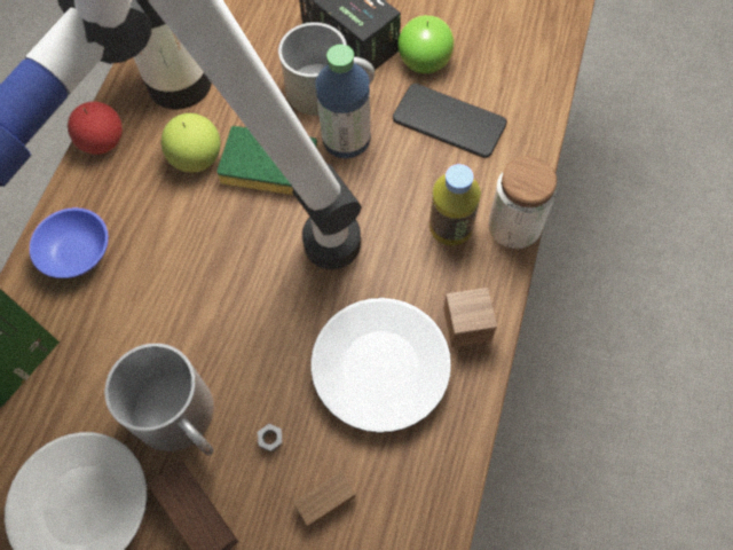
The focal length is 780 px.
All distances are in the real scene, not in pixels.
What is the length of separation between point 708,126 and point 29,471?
1.630 metres

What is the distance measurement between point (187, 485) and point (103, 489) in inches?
3.92

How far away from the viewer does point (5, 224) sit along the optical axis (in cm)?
175.7

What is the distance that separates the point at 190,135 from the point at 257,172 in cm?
9.2

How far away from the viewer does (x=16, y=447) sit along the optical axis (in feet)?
2.844

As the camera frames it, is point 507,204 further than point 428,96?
No

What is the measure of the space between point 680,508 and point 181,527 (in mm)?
1047

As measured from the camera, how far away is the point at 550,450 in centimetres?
152.0

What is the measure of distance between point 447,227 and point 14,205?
48.99 inches

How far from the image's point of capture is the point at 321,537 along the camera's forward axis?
82.0 centimetres

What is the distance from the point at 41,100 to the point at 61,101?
19 millimetres

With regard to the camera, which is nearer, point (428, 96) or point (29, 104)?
point (29, 104)

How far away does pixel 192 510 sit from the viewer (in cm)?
80.6

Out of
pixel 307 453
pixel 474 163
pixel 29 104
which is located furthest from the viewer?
pixel 474 163

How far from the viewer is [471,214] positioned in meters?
0.902

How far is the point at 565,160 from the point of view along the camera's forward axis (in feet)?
5.896

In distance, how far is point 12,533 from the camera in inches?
31.76

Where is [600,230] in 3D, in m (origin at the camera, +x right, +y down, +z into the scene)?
(0.517, -0.097, 1.720)

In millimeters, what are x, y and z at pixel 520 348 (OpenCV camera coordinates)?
(318, 153, 1609)

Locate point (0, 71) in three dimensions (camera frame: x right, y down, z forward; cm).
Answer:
(-91.1, -50.6, 193.9)

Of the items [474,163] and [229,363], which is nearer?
[229,363]

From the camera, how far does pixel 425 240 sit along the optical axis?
965 millimetres

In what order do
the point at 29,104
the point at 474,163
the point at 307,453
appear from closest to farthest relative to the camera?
the point at 29,104 → the point at 307,453 → the point at 474,163
